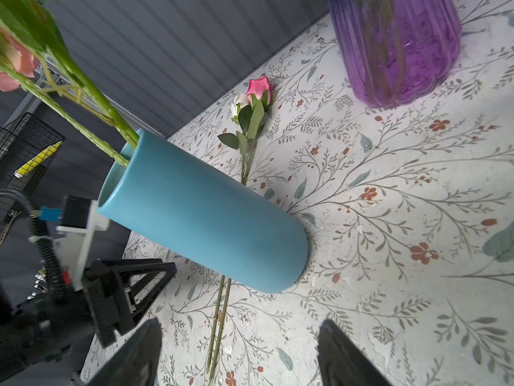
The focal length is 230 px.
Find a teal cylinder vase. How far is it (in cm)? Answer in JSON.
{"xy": [167, 196], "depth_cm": 16.9}
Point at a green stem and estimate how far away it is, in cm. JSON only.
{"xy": [28, 84], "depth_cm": 18.3}
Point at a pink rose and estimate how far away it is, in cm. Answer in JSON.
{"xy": [259, 84], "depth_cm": 45.1}
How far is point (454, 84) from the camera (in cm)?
23.9
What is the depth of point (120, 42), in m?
0.62
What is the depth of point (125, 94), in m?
0.78
